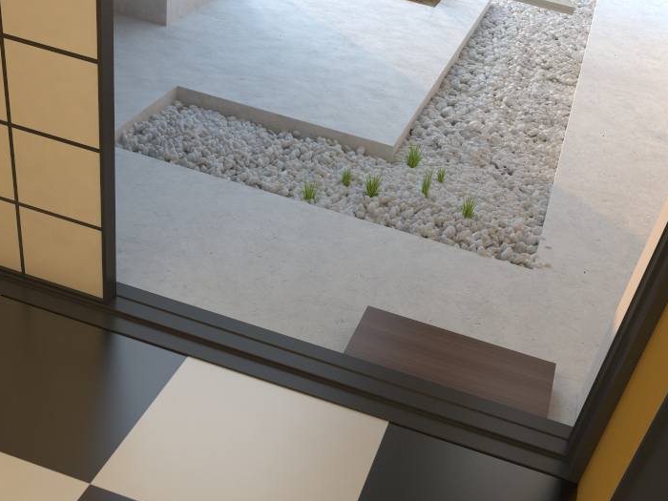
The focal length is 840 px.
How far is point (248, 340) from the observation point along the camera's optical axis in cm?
272

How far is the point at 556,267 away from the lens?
12.2ft

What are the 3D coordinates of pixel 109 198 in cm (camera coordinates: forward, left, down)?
(258, 67, -15)

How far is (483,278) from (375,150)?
1150 millimetres

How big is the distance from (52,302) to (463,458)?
55.3 inches

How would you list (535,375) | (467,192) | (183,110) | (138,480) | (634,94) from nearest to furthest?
(138,480)
(535,375)
(467,192)
(183,110)
(634,94)

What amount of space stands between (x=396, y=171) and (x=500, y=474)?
2201 mm

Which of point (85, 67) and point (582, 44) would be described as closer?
point (85, 67)

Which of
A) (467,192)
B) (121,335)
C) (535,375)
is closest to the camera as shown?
(121,335)

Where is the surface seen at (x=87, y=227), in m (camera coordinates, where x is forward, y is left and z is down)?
(2.65, 0.76, -0.07)

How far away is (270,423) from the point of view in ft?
7.96

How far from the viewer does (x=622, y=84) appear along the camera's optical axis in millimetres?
6013

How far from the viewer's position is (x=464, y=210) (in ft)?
13.2

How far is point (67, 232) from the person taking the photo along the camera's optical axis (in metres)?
2.68

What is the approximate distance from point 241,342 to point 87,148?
2.44 ft

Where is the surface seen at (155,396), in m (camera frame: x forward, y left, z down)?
(2.45, 0.53, 0.43)

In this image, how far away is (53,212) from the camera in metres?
2.66

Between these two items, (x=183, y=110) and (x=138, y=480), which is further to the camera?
(x=183, y=110)

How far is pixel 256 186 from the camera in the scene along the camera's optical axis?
394 centimetres

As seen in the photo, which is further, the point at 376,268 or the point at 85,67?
the point at 376,268

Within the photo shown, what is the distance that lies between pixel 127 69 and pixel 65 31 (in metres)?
2.39

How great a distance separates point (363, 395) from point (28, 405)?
3.22ft

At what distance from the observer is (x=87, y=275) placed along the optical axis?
108 inches
